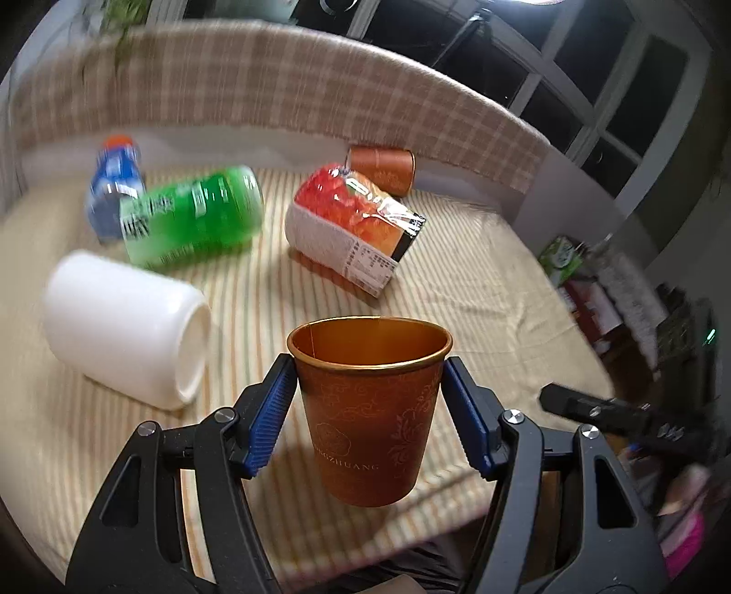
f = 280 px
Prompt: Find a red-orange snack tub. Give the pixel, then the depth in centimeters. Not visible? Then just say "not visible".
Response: (352, 224), 20 centimetres

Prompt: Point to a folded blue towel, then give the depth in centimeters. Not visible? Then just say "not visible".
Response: not visible

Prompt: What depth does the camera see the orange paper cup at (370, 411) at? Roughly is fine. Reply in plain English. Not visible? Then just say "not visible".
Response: Its depth is about 9 centimetres.

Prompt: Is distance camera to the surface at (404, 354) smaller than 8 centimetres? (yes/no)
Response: no

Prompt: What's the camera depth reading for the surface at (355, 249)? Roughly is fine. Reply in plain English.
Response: Somewhere near 20 centimetres.

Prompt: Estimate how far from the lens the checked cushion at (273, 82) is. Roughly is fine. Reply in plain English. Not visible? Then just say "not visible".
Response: 25 centimetres from the camera.

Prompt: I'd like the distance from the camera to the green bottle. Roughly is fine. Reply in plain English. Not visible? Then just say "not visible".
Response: Roughly 17 centimetres from the viewpoint.

